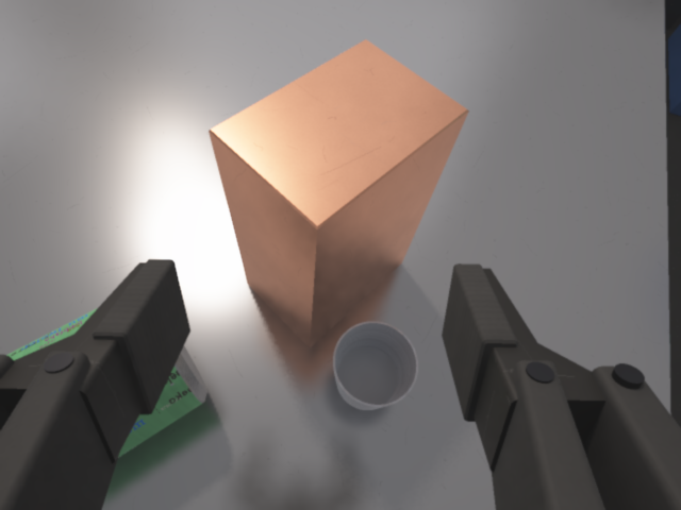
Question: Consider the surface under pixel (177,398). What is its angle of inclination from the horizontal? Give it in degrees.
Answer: 66

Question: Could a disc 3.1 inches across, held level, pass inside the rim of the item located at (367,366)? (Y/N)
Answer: N

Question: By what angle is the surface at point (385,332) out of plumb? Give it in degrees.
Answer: 7

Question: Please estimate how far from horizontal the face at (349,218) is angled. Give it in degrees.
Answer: 90

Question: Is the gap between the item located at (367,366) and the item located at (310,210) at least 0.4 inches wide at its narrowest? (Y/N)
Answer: Y

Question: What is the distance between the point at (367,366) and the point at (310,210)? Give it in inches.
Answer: 5.9

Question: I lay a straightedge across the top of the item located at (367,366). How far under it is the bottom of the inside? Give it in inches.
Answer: 1.4

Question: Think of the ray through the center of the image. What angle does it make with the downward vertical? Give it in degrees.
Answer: 29

